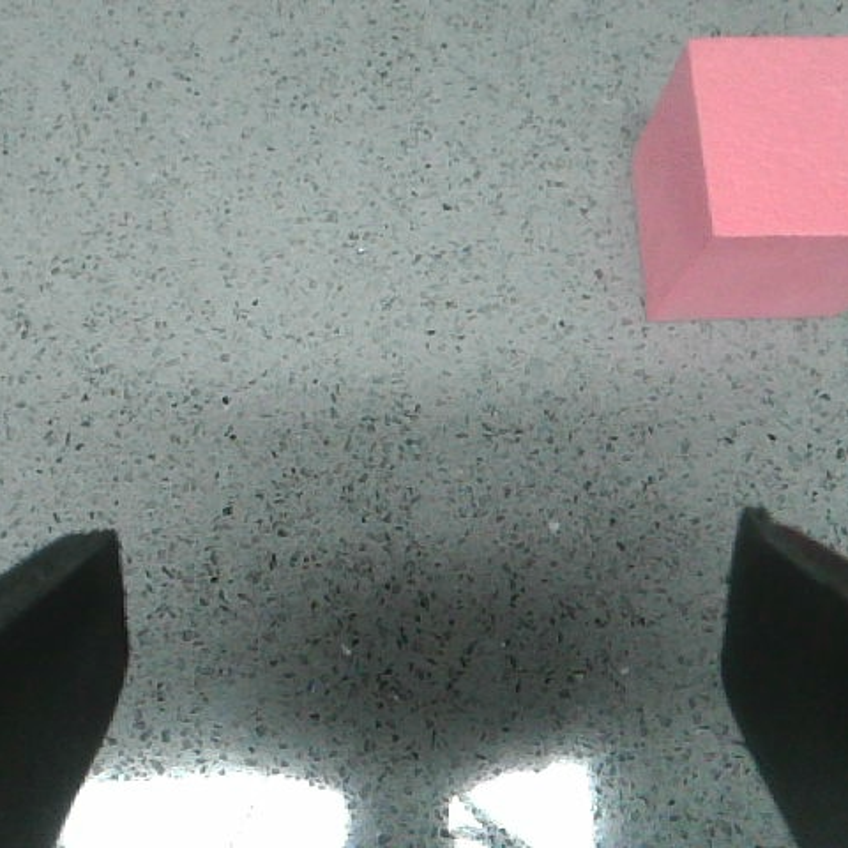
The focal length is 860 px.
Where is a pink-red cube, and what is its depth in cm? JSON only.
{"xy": [787, 193], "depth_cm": 22.0}
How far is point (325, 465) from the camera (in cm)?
25.3
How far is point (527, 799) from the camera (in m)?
0.229
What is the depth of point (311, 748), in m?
0.231
